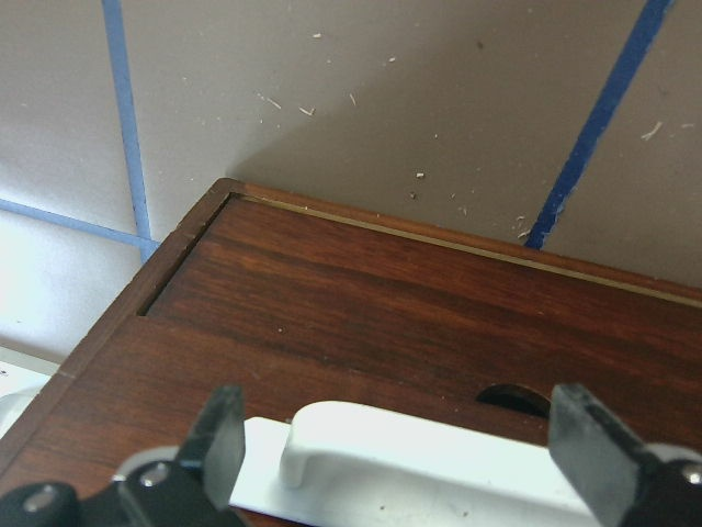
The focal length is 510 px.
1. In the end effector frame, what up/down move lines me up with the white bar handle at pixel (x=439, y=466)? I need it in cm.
4.1 cm down.
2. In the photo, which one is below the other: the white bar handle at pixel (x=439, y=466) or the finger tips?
The white bar handle at pixel (x=439, y=466) appears below the finger tips in the photo.
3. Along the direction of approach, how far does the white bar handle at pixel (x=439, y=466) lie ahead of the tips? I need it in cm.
2.1 cm from the fingertips.
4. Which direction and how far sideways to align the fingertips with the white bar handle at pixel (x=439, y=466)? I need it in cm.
About 1.7 cm right.
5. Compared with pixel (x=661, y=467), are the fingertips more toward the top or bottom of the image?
The fingertips are closer to the top edge than pixel (x=661, y=467).
